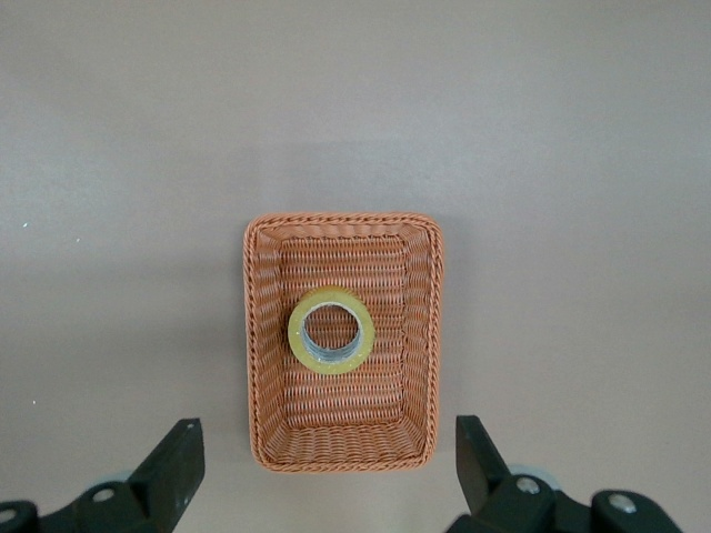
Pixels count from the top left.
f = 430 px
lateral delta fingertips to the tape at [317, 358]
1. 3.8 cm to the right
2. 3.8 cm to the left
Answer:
2.
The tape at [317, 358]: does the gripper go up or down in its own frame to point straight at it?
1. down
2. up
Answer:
1.
